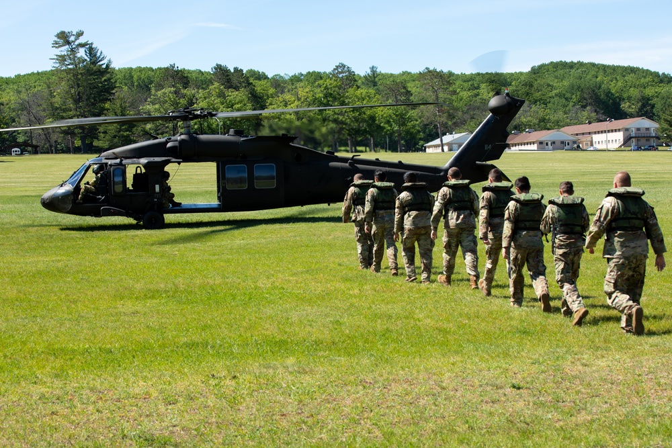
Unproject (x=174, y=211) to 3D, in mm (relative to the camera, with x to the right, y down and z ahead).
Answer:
(-4836, -362, 21031)

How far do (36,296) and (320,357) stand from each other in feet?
19.2

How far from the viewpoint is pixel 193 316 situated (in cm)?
984

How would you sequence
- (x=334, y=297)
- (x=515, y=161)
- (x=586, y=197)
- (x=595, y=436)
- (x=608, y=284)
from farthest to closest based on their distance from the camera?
1. (x=515, y=161)
2. (x=586, y=197)
3. (x=334, y=297)
4. (x=608, y=284)
5. (x=595, y=436)

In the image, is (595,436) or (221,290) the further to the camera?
(221,290)

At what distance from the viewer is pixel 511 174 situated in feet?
165

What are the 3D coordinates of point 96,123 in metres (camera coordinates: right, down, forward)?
(-6.26, -2.63, 18.36)

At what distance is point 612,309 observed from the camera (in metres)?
9.82

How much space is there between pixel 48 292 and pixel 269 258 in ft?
15.7

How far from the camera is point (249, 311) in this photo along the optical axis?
33.3 feet

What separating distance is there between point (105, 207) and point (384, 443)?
657 inches

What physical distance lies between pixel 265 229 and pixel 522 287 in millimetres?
11430

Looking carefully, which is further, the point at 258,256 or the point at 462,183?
the point at 258,256

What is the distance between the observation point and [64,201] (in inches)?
797

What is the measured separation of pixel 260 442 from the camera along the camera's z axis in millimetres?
5527

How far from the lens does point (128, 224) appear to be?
73.4 ft

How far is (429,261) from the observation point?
472 inches

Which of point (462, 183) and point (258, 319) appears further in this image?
point (462, 183)

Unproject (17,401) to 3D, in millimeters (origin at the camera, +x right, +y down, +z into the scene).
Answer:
(-2937, 1644, 6488)

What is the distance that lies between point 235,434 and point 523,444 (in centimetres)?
226

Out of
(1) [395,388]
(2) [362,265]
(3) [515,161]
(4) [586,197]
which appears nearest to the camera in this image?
(1) [395,388]

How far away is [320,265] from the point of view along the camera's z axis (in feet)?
46.1

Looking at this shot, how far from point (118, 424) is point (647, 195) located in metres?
26.8
